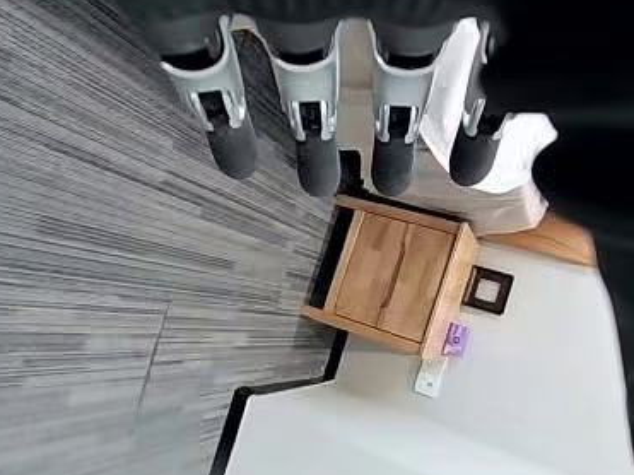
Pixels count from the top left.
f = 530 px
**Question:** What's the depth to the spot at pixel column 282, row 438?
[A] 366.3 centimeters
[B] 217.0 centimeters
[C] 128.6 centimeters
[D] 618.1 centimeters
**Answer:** C

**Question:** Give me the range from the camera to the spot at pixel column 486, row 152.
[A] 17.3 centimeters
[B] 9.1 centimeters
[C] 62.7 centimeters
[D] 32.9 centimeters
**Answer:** A

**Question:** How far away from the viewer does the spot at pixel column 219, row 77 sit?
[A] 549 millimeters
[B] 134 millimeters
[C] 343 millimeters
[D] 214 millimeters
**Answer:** B

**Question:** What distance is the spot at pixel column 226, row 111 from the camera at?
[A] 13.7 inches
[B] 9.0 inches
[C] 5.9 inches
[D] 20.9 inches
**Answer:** C

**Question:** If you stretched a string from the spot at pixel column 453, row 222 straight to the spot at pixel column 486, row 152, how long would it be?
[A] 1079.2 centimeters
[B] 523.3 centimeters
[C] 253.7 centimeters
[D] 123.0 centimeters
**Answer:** D

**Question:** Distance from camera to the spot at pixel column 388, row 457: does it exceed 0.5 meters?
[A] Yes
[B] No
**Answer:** A

